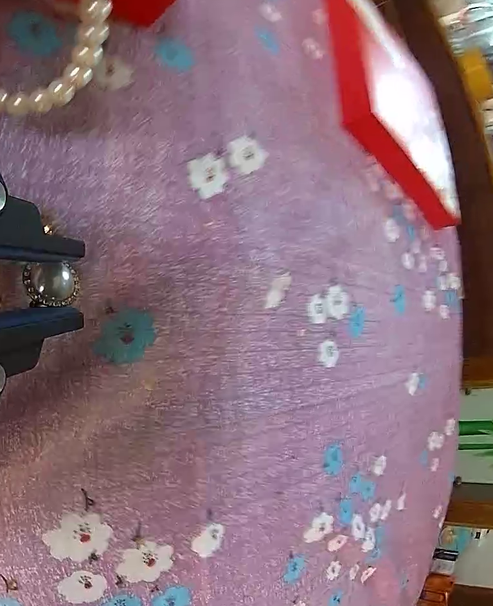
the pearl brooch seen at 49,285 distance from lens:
116 millimeters.
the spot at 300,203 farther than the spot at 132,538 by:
102 millimeters.
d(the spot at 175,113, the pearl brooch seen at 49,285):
109 millimeters.
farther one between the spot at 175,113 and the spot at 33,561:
The spot at 175,113.
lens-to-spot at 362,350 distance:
281 millimeters.
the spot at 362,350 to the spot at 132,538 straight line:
202 millimeters.
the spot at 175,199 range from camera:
170 millimeters.
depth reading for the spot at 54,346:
125 millimeters.
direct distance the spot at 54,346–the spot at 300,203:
171 millimeters.
